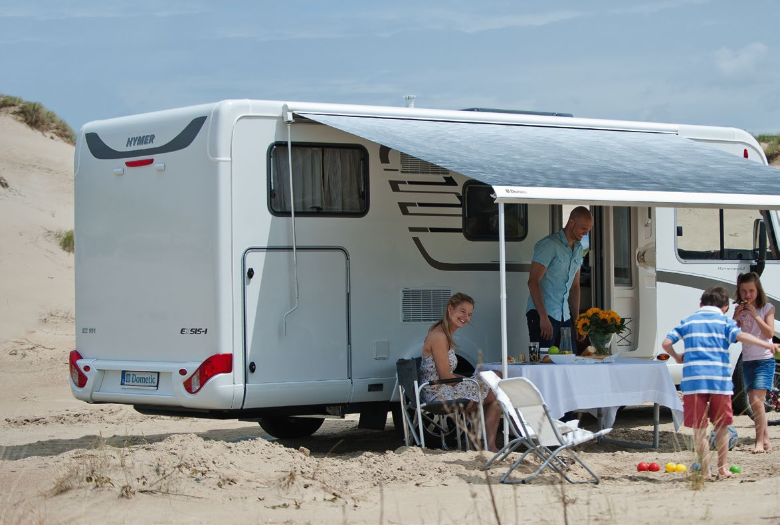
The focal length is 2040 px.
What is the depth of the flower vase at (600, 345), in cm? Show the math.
Opposite edges: (586, 335), (613, 335)
True span ≈ 19.8 cm
Span in the image = 613 - 586 = 27 px
Distance from the camera = focal length * true span / span in the image = 2040 * 19.8 / 27 = 1496.0 cm
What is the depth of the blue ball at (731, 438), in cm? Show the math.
Opposite edges: (708, 439), (738, 439)
True span ≈ 21.2 cm
Span in the image = 738 - 708 = 30 px
Distance from the camera = focal length * true span / span in the image = 2040 * 21.2 / 30 = 1441.6 cm
